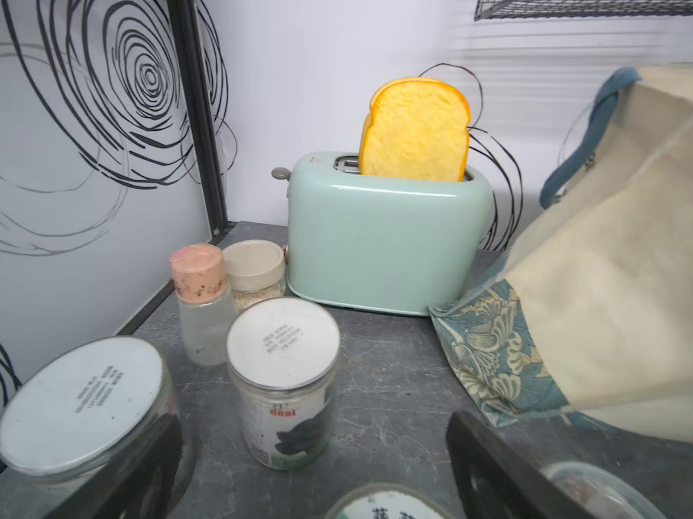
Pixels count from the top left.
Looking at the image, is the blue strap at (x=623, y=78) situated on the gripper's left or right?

right

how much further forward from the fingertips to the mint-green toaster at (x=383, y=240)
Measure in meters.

0.228 m

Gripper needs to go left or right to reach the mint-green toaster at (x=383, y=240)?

right

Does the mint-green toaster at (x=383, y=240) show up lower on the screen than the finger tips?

no

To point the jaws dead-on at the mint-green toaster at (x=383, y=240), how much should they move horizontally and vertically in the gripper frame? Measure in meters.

right: 0.076 m, then down: 0.034 m

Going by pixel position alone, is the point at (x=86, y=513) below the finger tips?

yes

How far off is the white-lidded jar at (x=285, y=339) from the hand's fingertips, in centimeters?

11.7 cm

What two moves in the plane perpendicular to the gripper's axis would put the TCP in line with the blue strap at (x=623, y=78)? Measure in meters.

right: 0.226 m, then up: 0.105 m

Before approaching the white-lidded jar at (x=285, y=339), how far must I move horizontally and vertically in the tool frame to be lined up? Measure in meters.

left: 0.020 m, then down: 0.053 m

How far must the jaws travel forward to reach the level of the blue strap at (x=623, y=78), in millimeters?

184 mm

